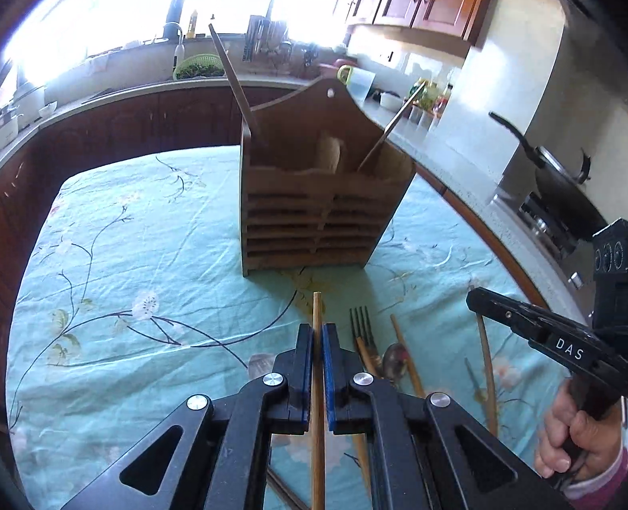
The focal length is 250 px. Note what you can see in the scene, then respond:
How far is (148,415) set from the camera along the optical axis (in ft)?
0.413

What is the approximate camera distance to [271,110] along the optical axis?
17.1cm

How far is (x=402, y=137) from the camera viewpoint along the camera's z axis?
2.069 ft

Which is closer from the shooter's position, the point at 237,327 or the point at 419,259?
the point at 237,327

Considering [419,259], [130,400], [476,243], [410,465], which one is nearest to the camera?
[410,465]

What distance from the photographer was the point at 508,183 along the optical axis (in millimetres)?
611

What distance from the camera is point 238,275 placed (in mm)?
240

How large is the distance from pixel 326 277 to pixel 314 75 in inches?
62.00

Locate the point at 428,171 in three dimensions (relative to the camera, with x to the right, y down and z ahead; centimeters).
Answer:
(29.4, -22.2, 56.9)

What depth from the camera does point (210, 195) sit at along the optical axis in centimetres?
31.8

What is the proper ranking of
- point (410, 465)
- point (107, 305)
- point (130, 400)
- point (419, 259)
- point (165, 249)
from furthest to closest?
point (419, 259), point (165, 249), point (107, 305), point (130, 400), point (410, 465)

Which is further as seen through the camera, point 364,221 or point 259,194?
point 364,221

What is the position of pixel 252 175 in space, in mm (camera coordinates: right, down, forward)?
(-42, -55, 160)

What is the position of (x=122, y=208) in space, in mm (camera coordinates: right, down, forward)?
(-269, -70, 266)

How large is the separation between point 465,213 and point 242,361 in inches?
21.45

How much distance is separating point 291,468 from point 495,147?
0.969 meters

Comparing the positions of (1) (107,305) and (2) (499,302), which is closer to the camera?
(2) (499,302)

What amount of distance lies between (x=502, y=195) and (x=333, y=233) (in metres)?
0.662

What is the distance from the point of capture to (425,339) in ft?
0.761

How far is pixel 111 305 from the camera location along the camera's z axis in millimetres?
177

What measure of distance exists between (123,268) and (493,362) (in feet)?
1.451

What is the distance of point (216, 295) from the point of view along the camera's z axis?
21.8 centimetres

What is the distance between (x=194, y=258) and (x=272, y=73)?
147.9 cm
